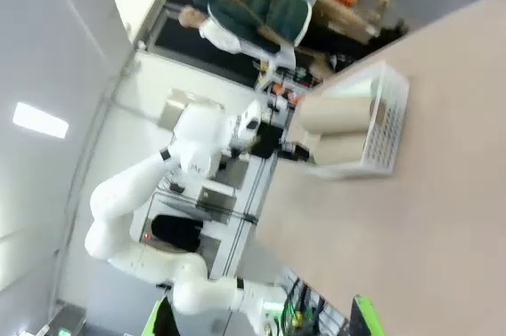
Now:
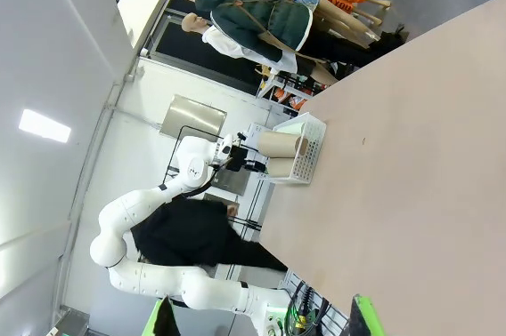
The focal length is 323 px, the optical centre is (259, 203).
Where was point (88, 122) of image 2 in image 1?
[85, 116]
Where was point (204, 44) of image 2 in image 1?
[202, 40]
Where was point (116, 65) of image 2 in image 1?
[113, 59]
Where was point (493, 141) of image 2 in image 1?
[497, 137]
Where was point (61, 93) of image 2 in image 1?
[57, 87]
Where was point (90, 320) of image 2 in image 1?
[87, 314]
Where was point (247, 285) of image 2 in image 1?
[243, 283]
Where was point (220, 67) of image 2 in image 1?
[218, 61]
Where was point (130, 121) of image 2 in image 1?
[127, 114]
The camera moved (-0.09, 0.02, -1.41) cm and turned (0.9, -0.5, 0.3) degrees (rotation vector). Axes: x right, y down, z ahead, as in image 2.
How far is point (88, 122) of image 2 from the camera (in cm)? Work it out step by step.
In image 1: (85, 116)
Lens distortion: too large to triangulate
Depth ~ 324.5 cm
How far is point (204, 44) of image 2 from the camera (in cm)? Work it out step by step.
In image 1: (202, 40)
Lens distortion: too large to triangulate
Depth ~ 402.3 cm
